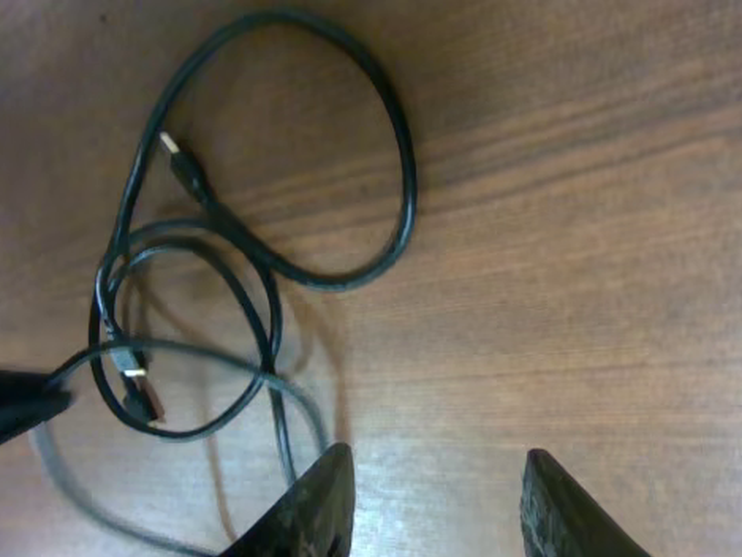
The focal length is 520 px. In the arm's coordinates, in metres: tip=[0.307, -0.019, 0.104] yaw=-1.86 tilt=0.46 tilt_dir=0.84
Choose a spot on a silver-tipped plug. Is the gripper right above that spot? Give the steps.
Silver-tipped plug: pixel (179, 159)
Spot straight below the gripper: (567, 312)
Error right in the picture ~ -0.194 m
Error up in the picture ~ 0.057 m
Picture right, in the arm's axes = (cos(yaw), sin(yaw)) = (cos(-1.86), sin(-1.86)) = (-0.285, -0.958)
Picture up, in the arm's axes = (-sin(yaw), cos(yaw)) = (0.958, -0.285)
Move = error right * picture right + error up * picture up = -0.194 * (-0.285, -0.958) + 0.057 * (0.958, -0.285) = (0.110, 0.170) m
Goal = tip + move = (0.307, -0.019) + (0.110, 0.170) = (0.417, 0.151) m
Distance to move = sqrt(0.110**2 + 0.170**2) = 0.202 m
Lined up (within 0.02 m)? 0.202 >= 0.02, so no
